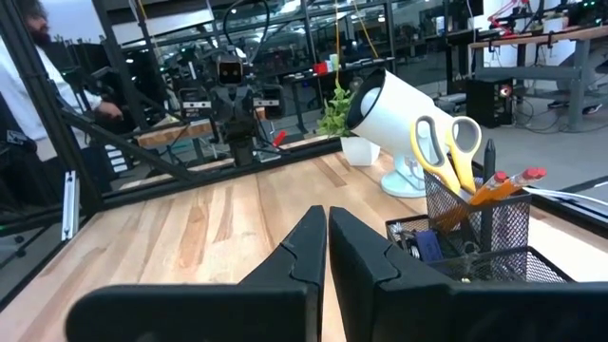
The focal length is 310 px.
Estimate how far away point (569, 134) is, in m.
2.689
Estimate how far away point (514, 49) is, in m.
3.476
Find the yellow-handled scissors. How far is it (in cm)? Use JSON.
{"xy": [442, 133], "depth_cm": 34.9}
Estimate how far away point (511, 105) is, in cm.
315.5
